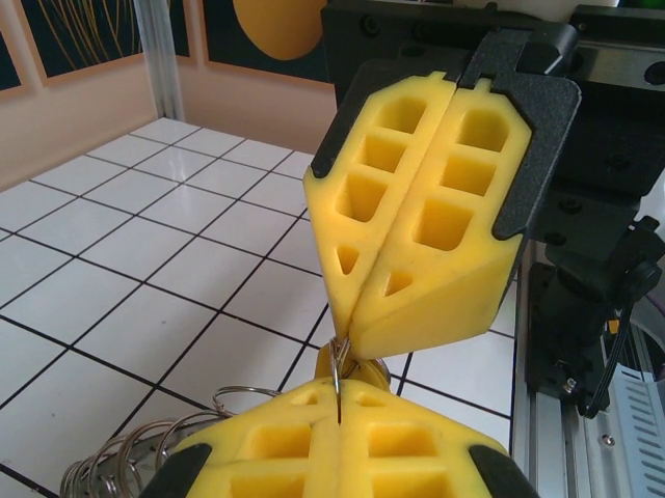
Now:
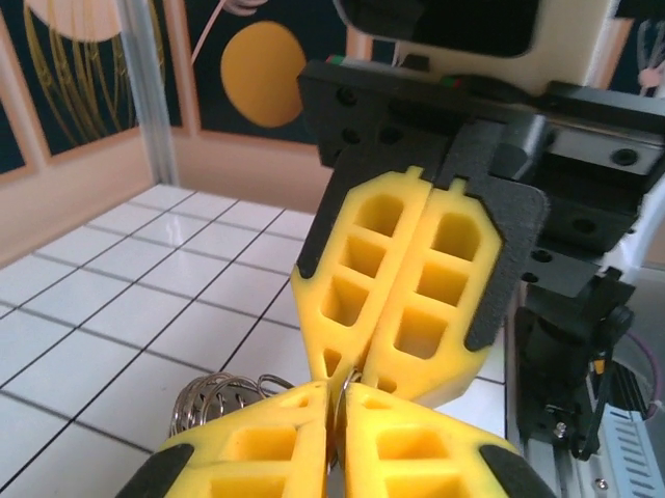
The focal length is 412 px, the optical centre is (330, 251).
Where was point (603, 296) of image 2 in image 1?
[631, 246]
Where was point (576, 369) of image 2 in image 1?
[590, 327]
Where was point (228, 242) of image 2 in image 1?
[233, 180]
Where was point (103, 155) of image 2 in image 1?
[104, 81]
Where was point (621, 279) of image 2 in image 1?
[657, 231]
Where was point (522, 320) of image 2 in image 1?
[537, 275]
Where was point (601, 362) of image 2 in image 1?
[616, 322]
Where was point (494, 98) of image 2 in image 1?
moved
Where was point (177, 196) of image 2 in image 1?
[181, 131]
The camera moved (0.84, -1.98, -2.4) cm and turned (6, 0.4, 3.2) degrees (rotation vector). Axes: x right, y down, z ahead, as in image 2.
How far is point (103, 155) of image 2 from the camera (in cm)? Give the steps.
Same point in image 1: (104, 81)
Lens distortion: small
Corrected for the turn = (104, 81) rotated by (-6, -0.4, -3.2) degrees = (101, 141)
Shift in y = 141 - 155 = -14 px
Pixels from centre = 141 - 251 = -110 px
Depth = (focal length * move down - pixels from centre * move ahead) / shift = (412 * (-1.98) - (-110) * (-2.4)) / (-14) = (-815.76 - 264) / (-14) = -1079.76 / (-14) = 77.1 cm
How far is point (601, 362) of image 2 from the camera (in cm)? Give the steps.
Same point in image 1: (616, 322)
Lens distortion: small
Corrected for the turn = (616, 322) rotated by (-6, -0.4, -3.2) degrees = (623, 350)
Shift in x = 623 - 601 = 22 px
Pixels from centre = 623 - 330 = 293 px
Depth = (focal length * move right - pixels from centre * move ahead) / shift = (412 * 0.84 - 293 * (-2.4)) / 22 = (346.08 - (-703.2)) / 22 = 1049.28 / 22 = 47.7 cm
